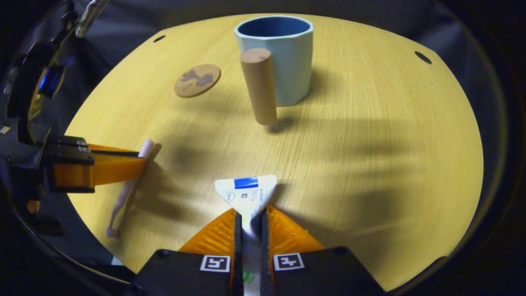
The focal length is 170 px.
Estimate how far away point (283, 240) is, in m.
0.082
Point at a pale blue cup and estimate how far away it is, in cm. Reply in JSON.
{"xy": [277, 33], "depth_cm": 16.5}
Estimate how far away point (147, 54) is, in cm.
40.4
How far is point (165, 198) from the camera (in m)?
0.172
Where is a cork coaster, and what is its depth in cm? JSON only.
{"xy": [196, 80], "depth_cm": 25.7}
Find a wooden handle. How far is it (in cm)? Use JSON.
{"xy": [255, 58], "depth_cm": 10.4}
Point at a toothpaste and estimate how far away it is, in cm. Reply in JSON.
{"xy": [246, 193], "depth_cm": 12.4}
